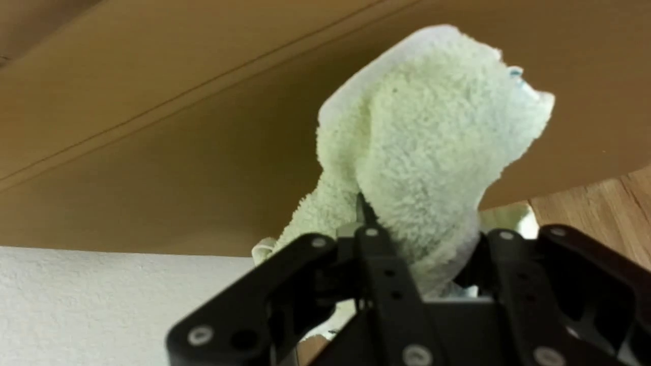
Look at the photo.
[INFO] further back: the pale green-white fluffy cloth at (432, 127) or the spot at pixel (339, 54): The spot at pixel (339, 54).
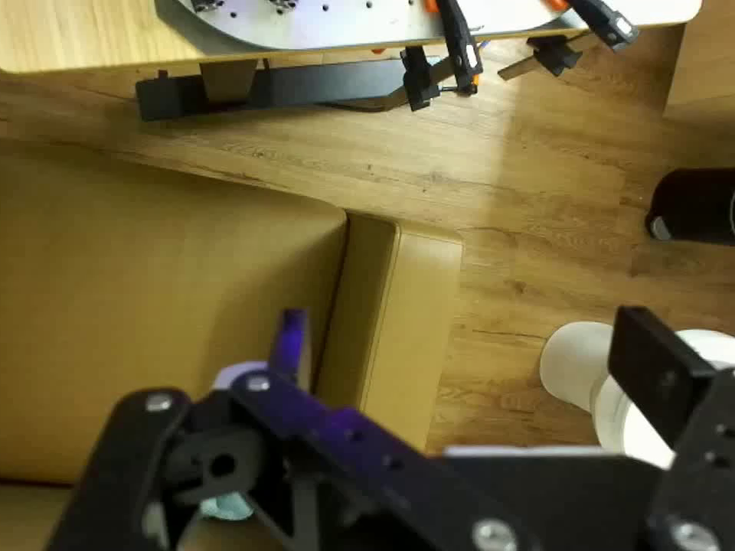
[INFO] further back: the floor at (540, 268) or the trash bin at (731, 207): The floor.
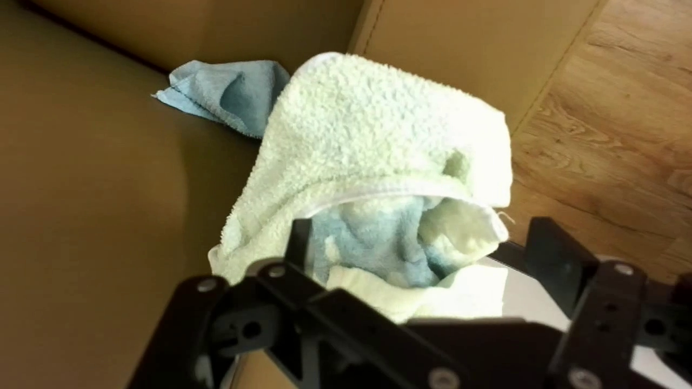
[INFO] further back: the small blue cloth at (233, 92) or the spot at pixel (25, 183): The small blue cloth at (233, 92).
